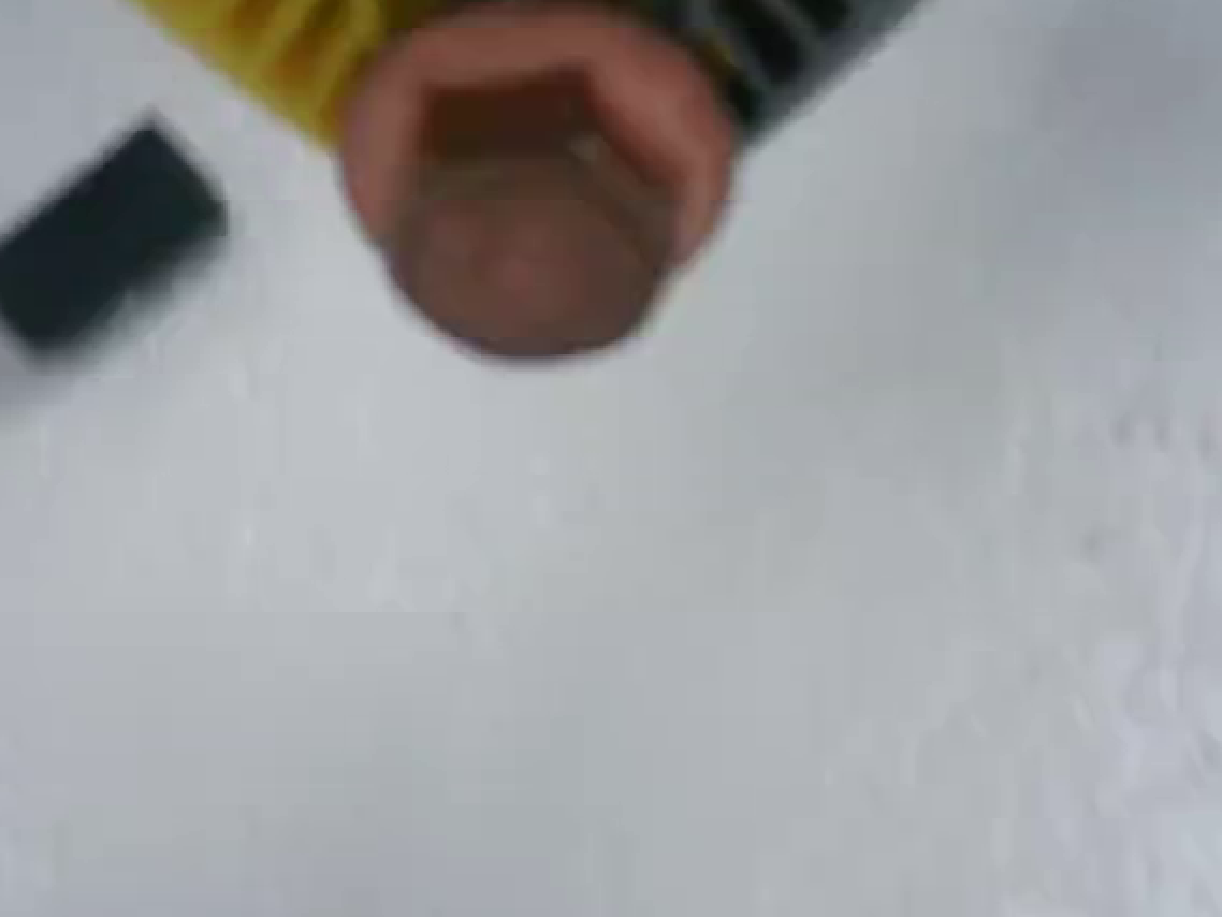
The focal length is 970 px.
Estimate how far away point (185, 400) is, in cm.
27.8
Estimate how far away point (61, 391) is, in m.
0.273
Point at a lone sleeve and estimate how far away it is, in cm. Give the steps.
Pixel: (97, 237)
Edge pixels: (1, 324), (198, 171)
Apparent size = sqrt((198 - 1)**2 + (324 - 171)**2) = 249 px
Real size ~ 6.5 cm
Distance from the camera = focal length * real size / apparent size = 970 * 6.5 / 249 = 25.3 cm
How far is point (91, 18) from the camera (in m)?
0.280
